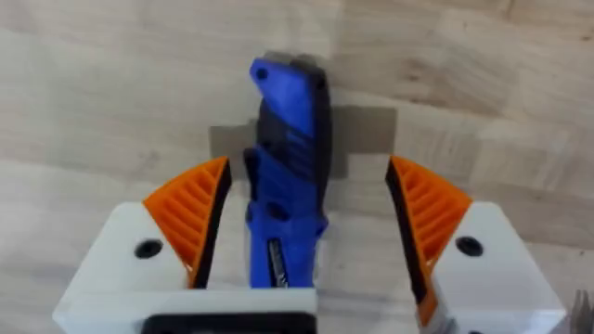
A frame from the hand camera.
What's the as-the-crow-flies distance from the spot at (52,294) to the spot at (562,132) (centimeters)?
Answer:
43.1 centimetres
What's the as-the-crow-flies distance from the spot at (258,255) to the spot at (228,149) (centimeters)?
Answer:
7.7 centimetres
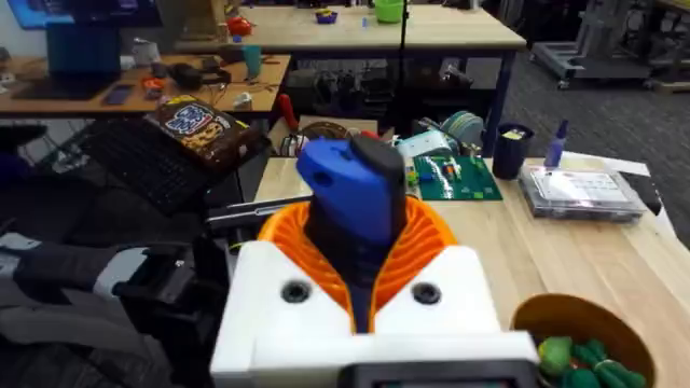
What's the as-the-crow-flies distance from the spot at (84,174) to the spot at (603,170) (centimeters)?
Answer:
263.2 centimetres
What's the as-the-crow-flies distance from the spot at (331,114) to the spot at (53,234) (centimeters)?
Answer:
172.0 centimetres
